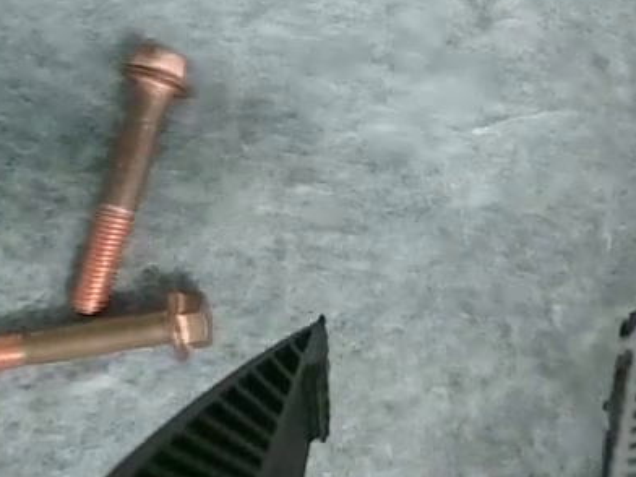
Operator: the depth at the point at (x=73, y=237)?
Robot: The camera is 20.7 centimetres from the point at (x=73, y=237).
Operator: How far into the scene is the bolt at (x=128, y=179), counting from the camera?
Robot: Approximately 20.3 centimetres.
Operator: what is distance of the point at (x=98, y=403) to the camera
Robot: Its depth is about 20.2 centimetres.
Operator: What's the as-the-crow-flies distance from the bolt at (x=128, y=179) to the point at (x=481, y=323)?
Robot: Straight line: 10.9 centimetres.
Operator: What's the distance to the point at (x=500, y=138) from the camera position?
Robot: About 22.5 centimetres.
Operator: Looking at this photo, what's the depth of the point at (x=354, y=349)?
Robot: Maybe 21.1 centimetres.
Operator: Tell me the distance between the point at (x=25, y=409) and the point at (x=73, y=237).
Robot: Just about 4.7 centimetres.
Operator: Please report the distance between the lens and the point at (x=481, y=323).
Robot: Approximately 21.6 centimetres.
